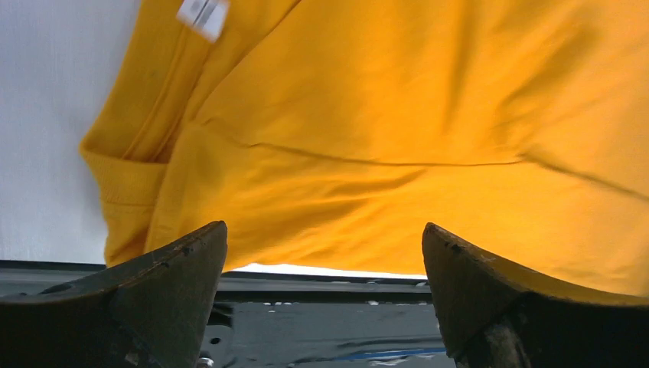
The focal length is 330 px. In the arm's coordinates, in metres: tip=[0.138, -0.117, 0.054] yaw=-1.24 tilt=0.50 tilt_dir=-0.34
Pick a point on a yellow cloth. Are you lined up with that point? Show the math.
Yellow cloth: at (368, 118)
Where the gripper would land: (298, 189)
Gap right in the image ≈ 0.039 m
Gap up in the image ≈ 0.037 m
Image right, in the arm's axes = (cos(yaw), sin(yaw)) = (cos(-1.24), sin(-1.24)) = (0.325, -0.946)
Image up, in the arm's axes = (-sin(yaw), cos(yaw)) = (0.946, 0.325)
Move = gap right * image right + gap up * image up = 0.039 * (0.325, -0.946) + 0.037 * (0.946, 0.325) = (0.048, -0.025) m
Goal = tip + move = (0.138, -0.117) + (0.048, -0.025) = (0.186, -0.142) m
Distance to move = sqrt(0.048^2 + (-0.025)^2) = 0.054 m
Lined up (within 0.02 m)? 0.054 >= 0.02, so no
